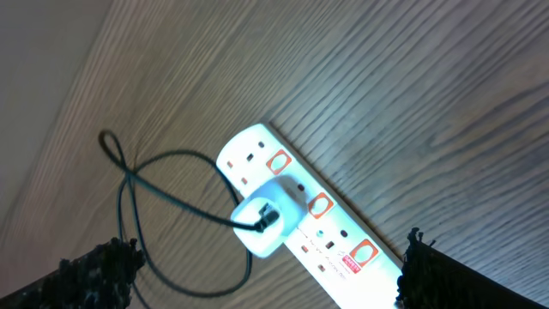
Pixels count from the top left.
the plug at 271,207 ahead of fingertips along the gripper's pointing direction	118 millimetres
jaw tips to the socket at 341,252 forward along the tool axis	115 millimetres
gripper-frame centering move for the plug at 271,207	1 millimetre to the left, 64 millimetres down
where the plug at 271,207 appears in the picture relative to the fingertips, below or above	Above
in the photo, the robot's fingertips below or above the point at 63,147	Below
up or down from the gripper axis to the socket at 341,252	Down
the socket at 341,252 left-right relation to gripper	Right
